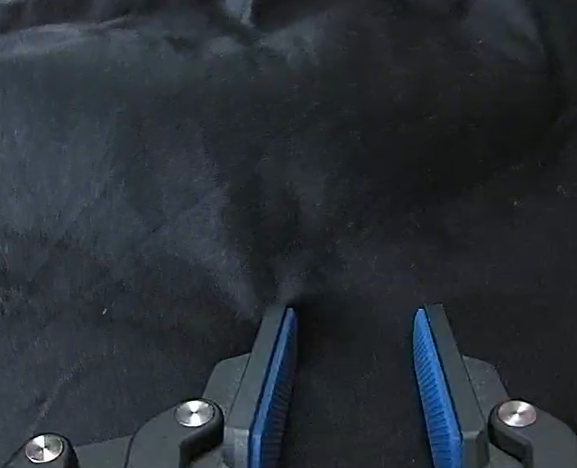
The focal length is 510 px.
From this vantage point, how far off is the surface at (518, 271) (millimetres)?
Maybe 137mm.
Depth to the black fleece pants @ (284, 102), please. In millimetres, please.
Looks like 139mm.
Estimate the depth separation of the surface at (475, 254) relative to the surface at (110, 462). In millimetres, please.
It's 64mm deeper.
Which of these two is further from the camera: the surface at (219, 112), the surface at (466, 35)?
The surface at (466, 35), I'd say.
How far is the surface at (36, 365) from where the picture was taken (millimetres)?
120mm, roughly.
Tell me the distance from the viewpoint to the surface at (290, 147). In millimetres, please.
Maybe 137mm.
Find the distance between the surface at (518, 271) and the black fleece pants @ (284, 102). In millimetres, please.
About 84mm apart.
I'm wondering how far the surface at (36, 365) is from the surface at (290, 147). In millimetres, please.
Approximately 92mm.
